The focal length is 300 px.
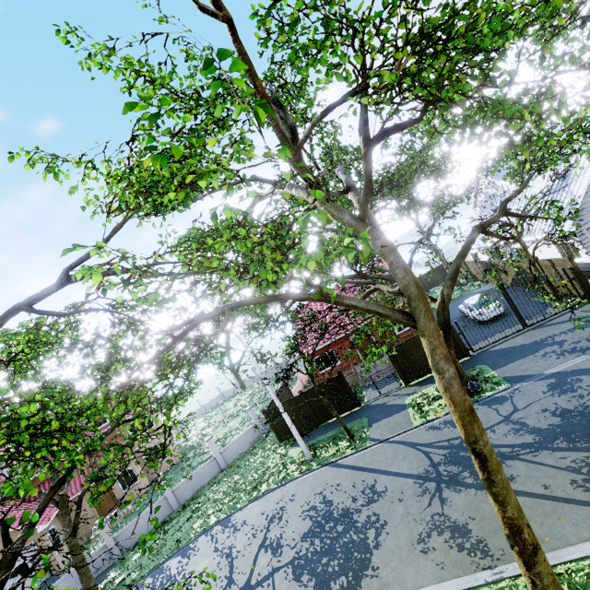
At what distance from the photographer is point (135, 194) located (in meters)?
6.07

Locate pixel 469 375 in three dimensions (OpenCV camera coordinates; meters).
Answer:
(9.02, 4.16, 15.23)

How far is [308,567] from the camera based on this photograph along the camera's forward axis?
392 inches

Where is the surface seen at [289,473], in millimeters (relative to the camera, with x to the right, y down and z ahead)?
(-329, 9807, 16219)

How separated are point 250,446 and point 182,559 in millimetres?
8882

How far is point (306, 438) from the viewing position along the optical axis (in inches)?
742

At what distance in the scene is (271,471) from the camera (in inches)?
676

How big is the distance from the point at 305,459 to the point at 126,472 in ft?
61.2

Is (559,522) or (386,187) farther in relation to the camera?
(386,187)

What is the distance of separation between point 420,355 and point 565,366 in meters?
6.50

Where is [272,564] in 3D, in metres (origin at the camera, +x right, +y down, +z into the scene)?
(-0.84, 9.97, 10.91)

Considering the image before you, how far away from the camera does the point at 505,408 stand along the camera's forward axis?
38.7ft

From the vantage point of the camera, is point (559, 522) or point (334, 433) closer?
point (559, 522)

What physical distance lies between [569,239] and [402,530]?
1851 centimetres

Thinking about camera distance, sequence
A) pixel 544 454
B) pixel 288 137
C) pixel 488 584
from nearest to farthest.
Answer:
pixel 288 137 → pixel 488 584 → pixel 544 454

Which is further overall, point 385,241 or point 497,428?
point 497,428

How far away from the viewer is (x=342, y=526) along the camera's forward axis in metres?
10.8

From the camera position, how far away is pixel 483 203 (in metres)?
31.1

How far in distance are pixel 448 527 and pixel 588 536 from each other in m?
3.18

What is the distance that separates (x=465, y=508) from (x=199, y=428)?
34443mm

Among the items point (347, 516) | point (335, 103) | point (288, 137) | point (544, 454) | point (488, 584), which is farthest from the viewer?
point (347, 516)

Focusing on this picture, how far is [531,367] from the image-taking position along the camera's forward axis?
13258mm

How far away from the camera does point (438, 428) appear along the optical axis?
509 inches
